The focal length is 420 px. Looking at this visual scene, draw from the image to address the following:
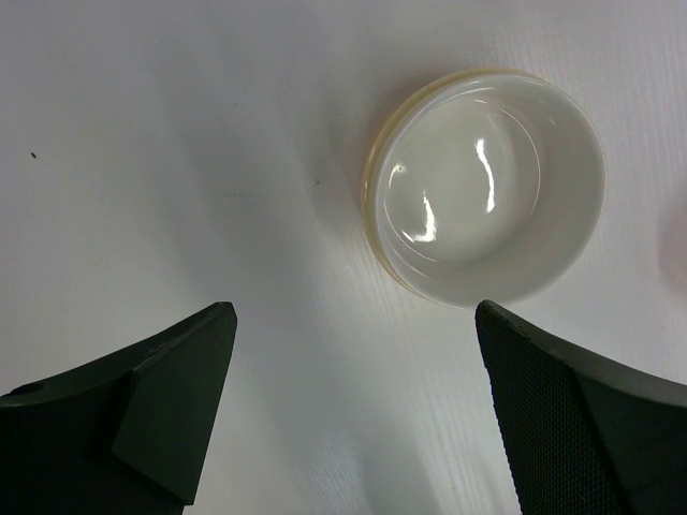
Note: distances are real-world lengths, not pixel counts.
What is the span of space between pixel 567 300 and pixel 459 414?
0.351 feet

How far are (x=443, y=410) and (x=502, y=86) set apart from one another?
21.3 cm

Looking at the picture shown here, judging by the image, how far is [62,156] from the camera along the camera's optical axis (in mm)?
222

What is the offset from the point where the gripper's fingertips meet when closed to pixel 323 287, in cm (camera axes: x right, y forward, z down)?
(-1.6, 10.7, -0.2)

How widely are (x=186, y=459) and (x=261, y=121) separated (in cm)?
17.0

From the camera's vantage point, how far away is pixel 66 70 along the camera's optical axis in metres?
0.209

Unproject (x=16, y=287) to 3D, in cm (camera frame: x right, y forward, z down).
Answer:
(-19.5, 24.4, 1.7)

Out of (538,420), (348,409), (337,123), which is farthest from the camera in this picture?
(348,409)

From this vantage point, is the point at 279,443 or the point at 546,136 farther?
the point at 279,443

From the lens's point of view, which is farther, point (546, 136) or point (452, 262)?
point (452, 262)

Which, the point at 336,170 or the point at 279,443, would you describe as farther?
the point at 279,443

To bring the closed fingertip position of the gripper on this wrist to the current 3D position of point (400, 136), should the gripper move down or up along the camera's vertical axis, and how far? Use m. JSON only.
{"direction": "up", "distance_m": 0.071}

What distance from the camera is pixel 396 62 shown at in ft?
0.715

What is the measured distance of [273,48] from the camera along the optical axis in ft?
0.696

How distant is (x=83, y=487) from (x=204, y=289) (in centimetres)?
18.6

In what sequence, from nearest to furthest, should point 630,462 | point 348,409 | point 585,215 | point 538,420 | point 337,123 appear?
point 630,462
point 538,420
point 585,215
point 337,123
point 348,409

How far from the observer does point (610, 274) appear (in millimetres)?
266

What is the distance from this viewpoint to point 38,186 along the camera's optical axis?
0.226 m

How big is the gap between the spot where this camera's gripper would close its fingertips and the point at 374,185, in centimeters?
6.6

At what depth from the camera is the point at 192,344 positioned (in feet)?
0.369

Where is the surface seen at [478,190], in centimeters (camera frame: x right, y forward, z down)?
(7.2, 23.5, -3.8)

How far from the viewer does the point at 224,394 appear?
0.907ft

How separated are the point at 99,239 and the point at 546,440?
9.53 inches

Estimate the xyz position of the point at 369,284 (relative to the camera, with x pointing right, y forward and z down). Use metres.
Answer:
(0.013, 0.258, 0.016)

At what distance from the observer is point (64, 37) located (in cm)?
20.4

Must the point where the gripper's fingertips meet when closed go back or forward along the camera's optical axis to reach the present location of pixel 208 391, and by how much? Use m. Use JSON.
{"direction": "back", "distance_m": 0.025}

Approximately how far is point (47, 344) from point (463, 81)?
0.916ft
